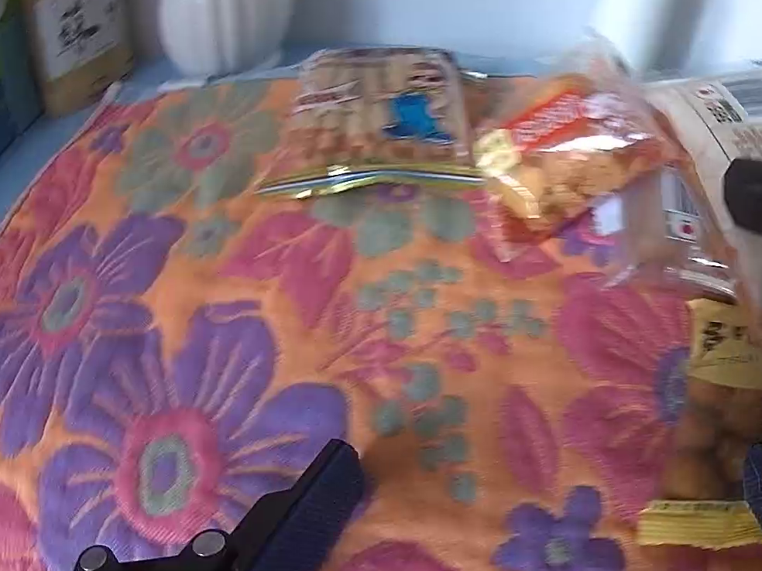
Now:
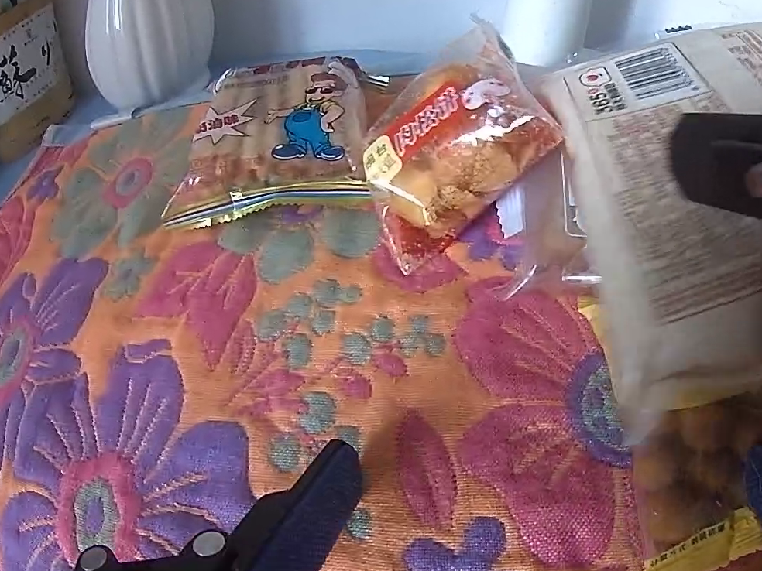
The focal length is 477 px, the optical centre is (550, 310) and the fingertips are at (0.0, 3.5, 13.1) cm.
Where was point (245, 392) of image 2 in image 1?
[345, 358]
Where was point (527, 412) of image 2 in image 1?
[621, 394]
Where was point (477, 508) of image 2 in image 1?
[577, 477]
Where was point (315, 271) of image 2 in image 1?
[414, 250]
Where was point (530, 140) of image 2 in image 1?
[639, 154]
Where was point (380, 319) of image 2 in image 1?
[482, 301]
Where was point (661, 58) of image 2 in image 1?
out of view
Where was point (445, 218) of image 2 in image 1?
[550, 214]
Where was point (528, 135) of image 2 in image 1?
[639, 149]
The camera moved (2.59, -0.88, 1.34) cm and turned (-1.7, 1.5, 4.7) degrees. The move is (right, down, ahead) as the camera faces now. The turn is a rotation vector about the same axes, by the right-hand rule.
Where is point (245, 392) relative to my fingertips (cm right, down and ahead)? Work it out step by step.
Same point in image 1: (345, 358)
Lens distortion: too large to triangulate
Estimated depth ≈ 11.6 cm
Right of the camera ≈ -8.8 cm
Down from the camera ≈ 2.4 cm
Offset = (right, down, depth) - fingertips = (-8.8, 2.4, 11.6) - (0.0, 3.5, 13.1) = (-8.8, -1.1, -1.5) cm
Is that point where the fingertips would close? no
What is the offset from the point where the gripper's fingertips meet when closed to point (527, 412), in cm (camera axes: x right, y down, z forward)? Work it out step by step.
Same point in image 1: (621, 394)
Lens distortion: small
With the camera's turn undone = (621, 394) rotated by (1.7, -1.5, -4.7) degrees = (614, 374)
Parallax in x = 614 - 527 = 87 px
Pixels from centre = 614 - 550 = 64 px
Depth = (focal length * move right - pixels from centre * move ahead) / parallax = (477 * 2.59 - 64 * 1.34) / 87 = (1235.43 - 85.76) / 87 = 1149.67 / 87 = 13.2 cm
Right of the camera = (x - centre x) * depth / focal length = (527 - 550) * 13.2 / 477 = -0.6 cm
Down from the camera = (y - centre y) * depth / focal length = (412 - 310) * 13.2 / 477 = 2.8 cm
Offset = (right, down, depth) - fingertips = (-0.6, 2.8, 13.2) - (0.0, 3.5, 13.1) = (-0.6, -0.7, 0.1) cm
Is that point where the fingertips would close? yes
